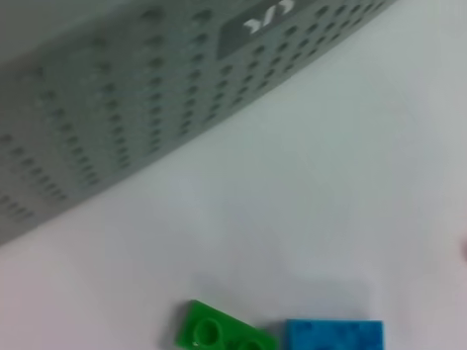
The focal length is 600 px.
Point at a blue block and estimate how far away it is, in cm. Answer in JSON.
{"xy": [333, 339], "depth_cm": 20.4}
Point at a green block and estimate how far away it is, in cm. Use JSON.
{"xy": [223, 333], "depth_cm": 19.9}
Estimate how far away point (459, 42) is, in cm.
24.8
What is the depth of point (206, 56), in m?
0.13
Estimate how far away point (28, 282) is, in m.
0.20
